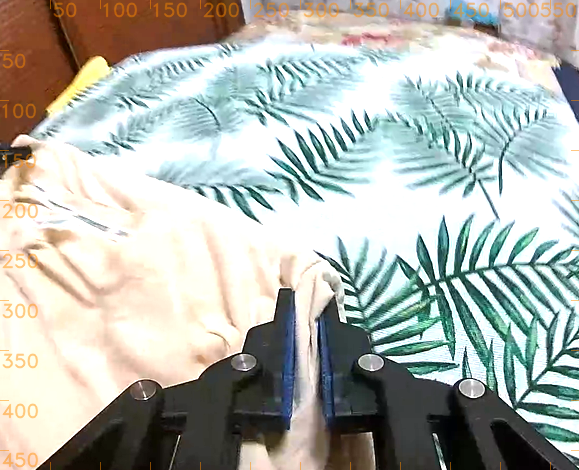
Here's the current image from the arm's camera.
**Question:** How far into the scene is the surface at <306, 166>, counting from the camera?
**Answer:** The range from the camera to the surface at <306, 166> is 26.2 centimetres.

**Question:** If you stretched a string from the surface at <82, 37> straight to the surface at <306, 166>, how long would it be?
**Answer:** The estimated distance from the surface at <306, 166> to the surface at <82, 37> is 97.5 centimetres.

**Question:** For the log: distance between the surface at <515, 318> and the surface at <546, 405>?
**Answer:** In the real scene, the surface at <515, 318> and the surface at <546, 405> are separated by 5.9 centimetres, point to point.

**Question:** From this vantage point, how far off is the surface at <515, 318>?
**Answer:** The surface at <515, 318> is at a depth of 15.9 centimetres.

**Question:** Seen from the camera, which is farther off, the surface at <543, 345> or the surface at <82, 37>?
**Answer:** Between the surface at <543, 345> and the surface at <82, 37>, the object deeper in the scene is the surface at <82, 37>.

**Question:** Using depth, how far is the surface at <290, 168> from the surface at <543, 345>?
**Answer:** The Euclidean distance from the surface at <290, 168> to the surface at <543, 345> measures 22.7 centimetres.

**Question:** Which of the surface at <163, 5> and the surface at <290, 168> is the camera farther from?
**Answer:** Depth comparison of the surface at <163, 5> and the surface at <290, 168>: the farther is the surface at <163, 5>.

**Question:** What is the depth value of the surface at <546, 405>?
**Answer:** The distance from the camera to the surface at <546, 405> is 12.4 centimetres.

